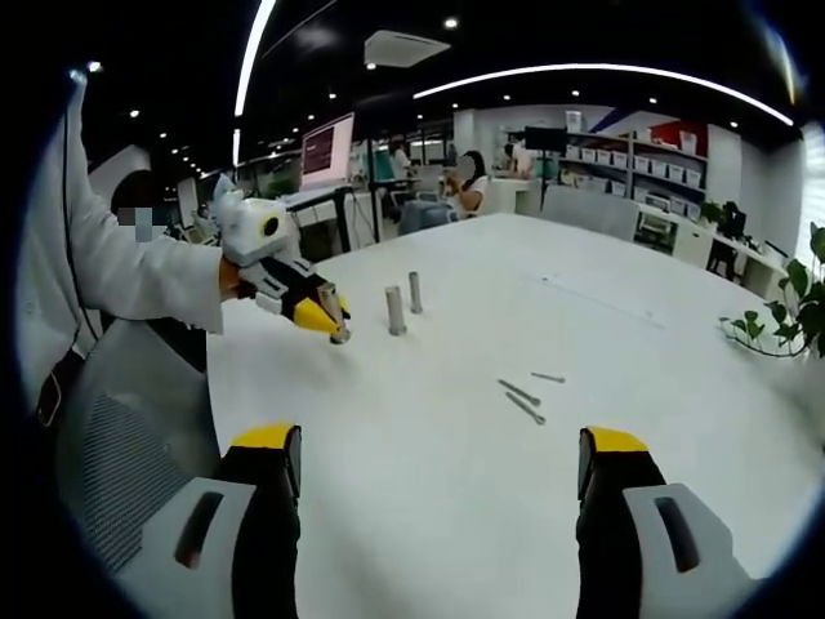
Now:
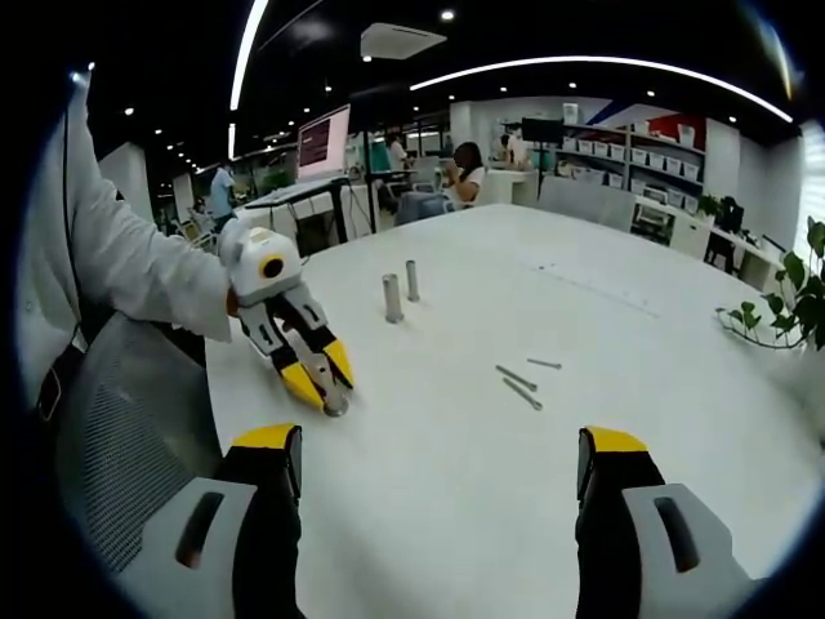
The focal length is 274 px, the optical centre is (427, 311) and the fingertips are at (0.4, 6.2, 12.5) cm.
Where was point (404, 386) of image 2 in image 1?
[406, 397]
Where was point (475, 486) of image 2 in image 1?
[475, 498]
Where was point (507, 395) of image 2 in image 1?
[510, 409]
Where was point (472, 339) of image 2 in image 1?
[475, 352]
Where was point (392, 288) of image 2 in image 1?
[395, 300]
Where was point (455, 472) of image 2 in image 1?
[456, 484]
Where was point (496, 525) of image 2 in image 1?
[497, 534]
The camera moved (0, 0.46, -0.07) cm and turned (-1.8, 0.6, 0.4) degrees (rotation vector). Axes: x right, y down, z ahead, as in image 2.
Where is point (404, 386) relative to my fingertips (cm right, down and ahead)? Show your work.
Match in image 1: (406, 397)
Lens distortion: small
Without the rotation = (406, 397) rotated by (1.8, -0.6, -0.4) degrees = (404, 388)
Parallax in y = 388 - 386 = 2 px, too small to triangulate
Estimated depth ≈ 27.5 cm
Right of the camera ≈ -2.5 cm
Down from the camera ≈ 7.7 cm
Offset = (right, down, depth) - fingertips = (-2.5, 7.7, 27.5) - (0.4, 6.2, 12.5) = (-2.9, 1.5, 15.0) cm
Is that point where the fingertips would close? no
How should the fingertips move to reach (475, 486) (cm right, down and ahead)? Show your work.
Match in image 1: (475, 498)
Lens distortion: too large to triangulate
Estimated depth ≈ 17.7 cm
Right of the camera ≈ 3.6 cm
Down from the camera ≈ 13.5 cm
Offset = (right, down, depth) - fingertips = (3.6, 13.5, 17.7) - (0.4, 6.2, 12.5) = (3.2, 7.3, 5.2) cm
Is that point where the fingertips would close? no
